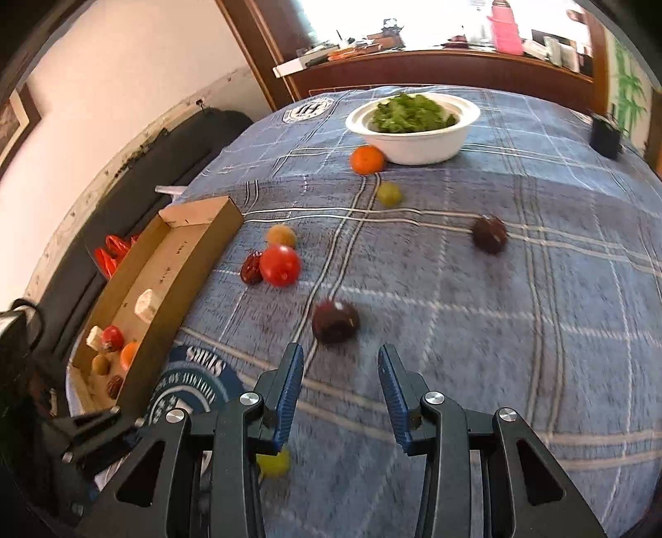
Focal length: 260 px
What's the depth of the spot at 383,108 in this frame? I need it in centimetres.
24.9

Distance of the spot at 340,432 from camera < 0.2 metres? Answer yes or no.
Yes.

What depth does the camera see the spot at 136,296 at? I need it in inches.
10.9

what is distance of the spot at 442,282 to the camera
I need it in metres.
0.160

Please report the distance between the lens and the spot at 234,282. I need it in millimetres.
225

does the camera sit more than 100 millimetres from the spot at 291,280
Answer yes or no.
Yes.

